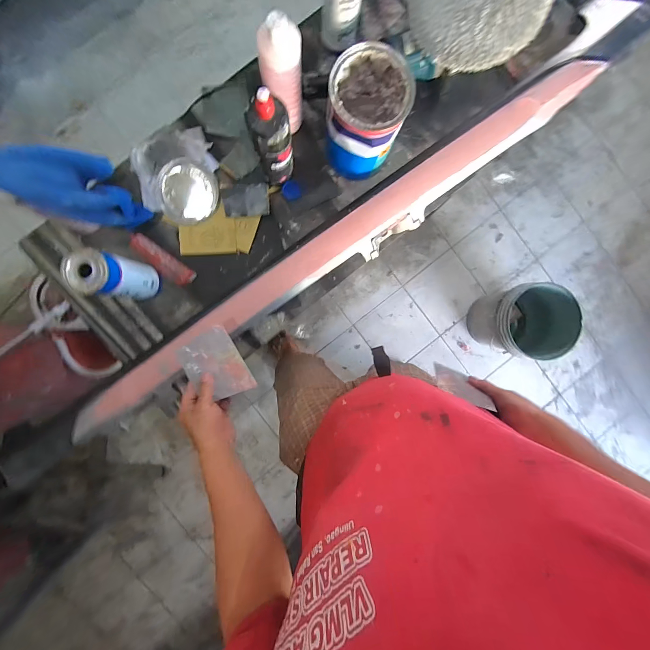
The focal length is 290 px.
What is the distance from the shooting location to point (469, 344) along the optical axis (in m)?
1.415

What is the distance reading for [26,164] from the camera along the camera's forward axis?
20.69 inches

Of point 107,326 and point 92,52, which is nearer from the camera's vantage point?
point 107,326

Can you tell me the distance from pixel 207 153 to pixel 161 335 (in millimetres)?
479

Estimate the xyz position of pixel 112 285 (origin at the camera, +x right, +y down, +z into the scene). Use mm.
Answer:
(-409, -76, 564)

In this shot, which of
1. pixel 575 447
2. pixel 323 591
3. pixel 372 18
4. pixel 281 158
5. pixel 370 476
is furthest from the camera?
pixel 372 18

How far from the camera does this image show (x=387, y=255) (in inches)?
54.70

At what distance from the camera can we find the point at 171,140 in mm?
728

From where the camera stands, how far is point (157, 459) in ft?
4.519

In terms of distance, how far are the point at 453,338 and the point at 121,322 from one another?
4.326 feet

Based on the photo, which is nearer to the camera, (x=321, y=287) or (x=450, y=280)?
(x=321, y=287)

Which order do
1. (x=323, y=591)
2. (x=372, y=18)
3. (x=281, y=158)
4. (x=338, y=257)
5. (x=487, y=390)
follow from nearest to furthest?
1. (x=323, y=591)
2. (x=487, y=390)
3. (x=281, y=158)
4. (x=338, y=257)
5. (x=372, y=18)

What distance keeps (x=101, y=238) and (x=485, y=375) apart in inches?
63.02

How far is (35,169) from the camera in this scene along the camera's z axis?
0.531 meters

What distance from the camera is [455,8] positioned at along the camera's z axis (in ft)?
1.905

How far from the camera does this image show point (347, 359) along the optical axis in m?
1.389

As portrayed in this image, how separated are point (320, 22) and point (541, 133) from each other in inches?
54.76

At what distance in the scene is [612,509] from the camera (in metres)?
0.187

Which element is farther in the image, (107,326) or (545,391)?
(545,391)

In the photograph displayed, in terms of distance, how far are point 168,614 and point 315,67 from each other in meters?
2.256

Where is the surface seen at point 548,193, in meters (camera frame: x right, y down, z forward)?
(1.196, -0.704, 1.562)

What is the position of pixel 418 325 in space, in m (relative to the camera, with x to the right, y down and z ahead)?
(0.450, 0.003, 1.406)

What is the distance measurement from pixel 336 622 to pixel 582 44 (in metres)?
1.352
